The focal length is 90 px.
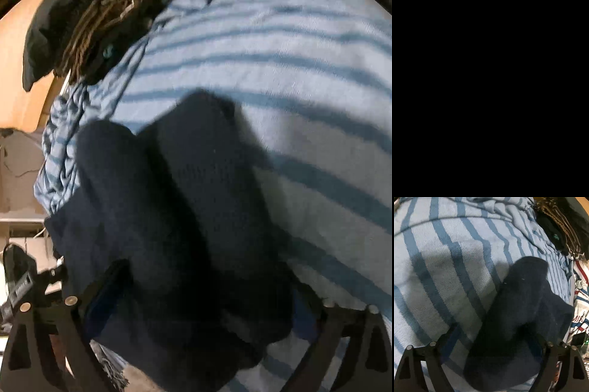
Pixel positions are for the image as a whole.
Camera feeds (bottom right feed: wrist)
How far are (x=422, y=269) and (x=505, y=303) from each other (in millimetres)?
108

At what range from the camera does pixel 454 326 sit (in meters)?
0.10

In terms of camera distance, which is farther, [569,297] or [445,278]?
[569,297]

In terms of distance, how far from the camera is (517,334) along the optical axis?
0.10 meters

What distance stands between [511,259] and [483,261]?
5.5 centimetres

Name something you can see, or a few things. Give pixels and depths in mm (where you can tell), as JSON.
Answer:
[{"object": "dark navy knitted garment", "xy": [522, 294]}, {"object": "wide blue-and-white striped cloth", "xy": [448, 257], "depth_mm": 90}]

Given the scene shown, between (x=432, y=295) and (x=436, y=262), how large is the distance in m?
0.04

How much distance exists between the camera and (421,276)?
0.08m

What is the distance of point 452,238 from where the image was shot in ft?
0.30

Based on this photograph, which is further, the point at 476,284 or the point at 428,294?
the point at 476,284

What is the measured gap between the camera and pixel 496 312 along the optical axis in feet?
0.38

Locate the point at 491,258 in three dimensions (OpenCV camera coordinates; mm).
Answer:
(-1, -52, 125)

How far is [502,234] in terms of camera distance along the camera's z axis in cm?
13.4

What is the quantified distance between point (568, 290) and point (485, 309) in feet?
1.62

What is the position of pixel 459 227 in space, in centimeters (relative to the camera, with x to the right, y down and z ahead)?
(-4.2, -9.0, 9.3)

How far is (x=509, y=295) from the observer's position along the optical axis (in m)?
0.12

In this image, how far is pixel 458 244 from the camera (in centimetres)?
9.4
